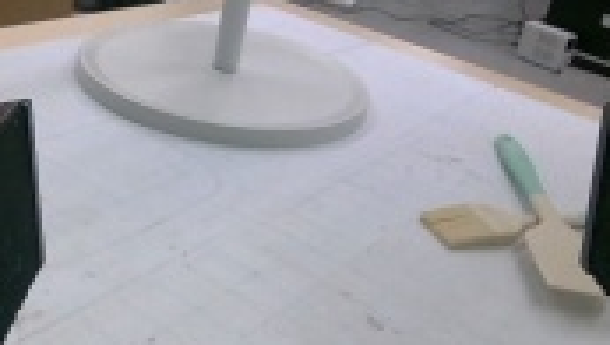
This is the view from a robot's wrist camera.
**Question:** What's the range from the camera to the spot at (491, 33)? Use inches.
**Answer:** 136.1

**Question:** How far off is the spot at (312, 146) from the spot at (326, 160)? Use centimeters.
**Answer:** 1.8

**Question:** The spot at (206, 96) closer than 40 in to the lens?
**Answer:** Yes

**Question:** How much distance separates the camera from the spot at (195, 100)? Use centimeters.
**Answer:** 47.8

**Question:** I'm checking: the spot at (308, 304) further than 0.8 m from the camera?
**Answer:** No

